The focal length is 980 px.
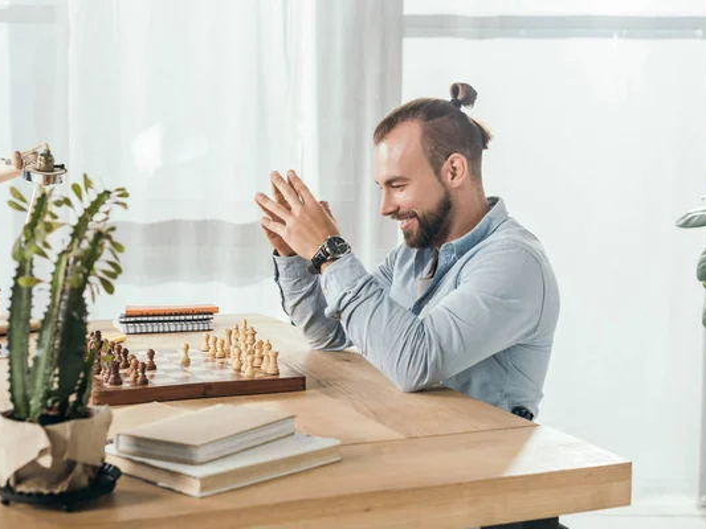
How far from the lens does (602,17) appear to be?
11.6 feet

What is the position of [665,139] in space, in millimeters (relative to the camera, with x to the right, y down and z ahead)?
(1152, -461, 3599)

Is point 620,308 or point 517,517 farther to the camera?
point 620,308

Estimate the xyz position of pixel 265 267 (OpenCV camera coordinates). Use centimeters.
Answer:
(-30, 1, 333)

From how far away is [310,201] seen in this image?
6.17 feet

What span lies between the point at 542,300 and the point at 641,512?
2.08m

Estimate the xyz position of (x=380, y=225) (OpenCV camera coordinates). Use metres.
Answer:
(0.10, -0.14, 3.40)

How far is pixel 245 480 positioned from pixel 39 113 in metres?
2.34

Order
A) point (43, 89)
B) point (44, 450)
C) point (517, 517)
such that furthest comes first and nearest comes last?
point (43, 89) > point (517, 517) > point (44, 450)

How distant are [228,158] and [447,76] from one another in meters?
0.82

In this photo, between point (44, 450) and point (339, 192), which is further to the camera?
point (339, 192)

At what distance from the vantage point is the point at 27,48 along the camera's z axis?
3141 mm

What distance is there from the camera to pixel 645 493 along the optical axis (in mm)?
3630

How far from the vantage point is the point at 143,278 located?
324 cm

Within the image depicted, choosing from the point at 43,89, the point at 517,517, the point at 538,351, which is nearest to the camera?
the point at 517,517

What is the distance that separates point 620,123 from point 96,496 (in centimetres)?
293

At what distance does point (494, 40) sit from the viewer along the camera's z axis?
346 cm

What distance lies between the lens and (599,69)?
356 cm

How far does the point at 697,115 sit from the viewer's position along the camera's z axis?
360cm

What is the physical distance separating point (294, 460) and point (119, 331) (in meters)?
1.28

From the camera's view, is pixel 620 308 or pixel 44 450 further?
pixel 620 308

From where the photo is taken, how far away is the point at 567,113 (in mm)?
3536

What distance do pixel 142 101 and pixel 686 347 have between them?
7.07ft
